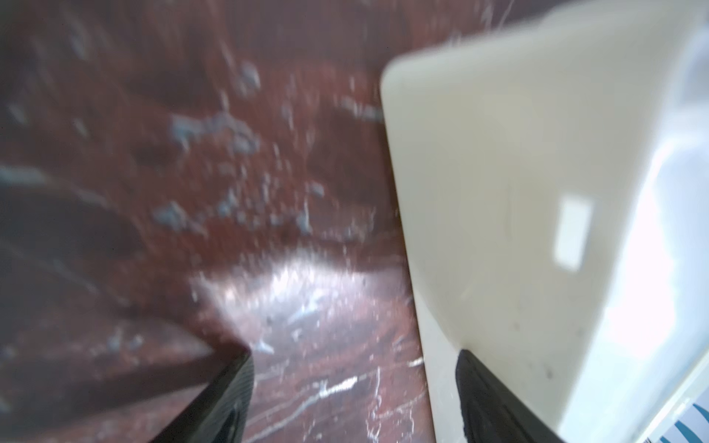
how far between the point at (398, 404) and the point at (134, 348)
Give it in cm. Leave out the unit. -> 14.9
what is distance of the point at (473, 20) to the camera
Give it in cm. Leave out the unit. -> 8.6
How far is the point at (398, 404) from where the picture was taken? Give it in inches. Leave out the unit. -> 6.3
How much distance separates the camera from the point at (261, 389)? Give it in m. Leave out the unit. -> 0.105
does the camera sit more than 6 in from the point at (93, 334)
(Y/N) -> N
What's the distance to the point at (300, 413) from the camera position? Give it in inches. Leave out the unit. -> 4.8
